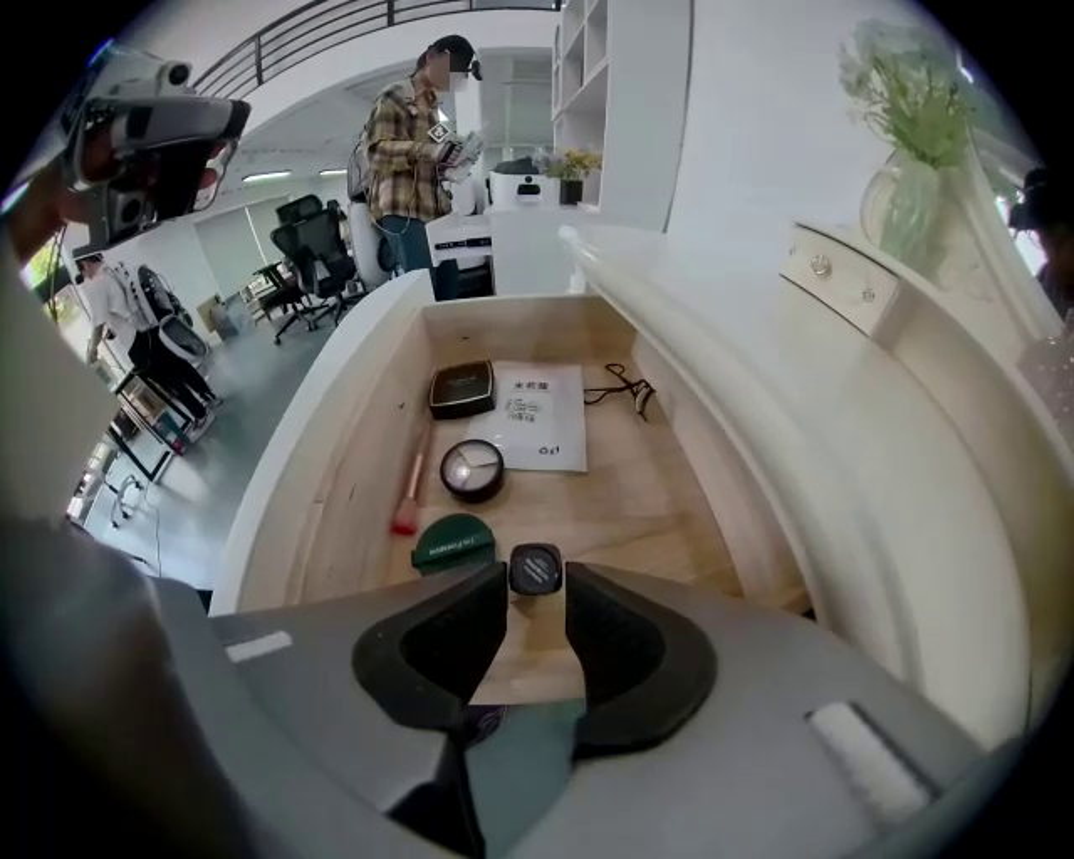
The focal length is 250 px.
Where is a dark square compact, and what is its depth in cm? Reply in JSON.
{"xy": [460, 388], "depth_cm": 24.3}
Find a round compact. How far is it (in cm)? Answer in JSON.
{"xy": [470, 470], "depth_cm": 18.6}
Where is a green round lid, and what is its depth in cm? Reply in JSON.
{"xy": [452, 542], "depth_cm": 15.3}
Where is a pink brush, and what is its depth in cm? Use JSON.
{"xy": [410, 495], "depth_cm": 18.3}
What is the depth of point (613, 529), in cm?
17.4
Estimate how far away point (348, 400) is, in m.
0.13
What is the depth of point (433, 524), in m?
0.16
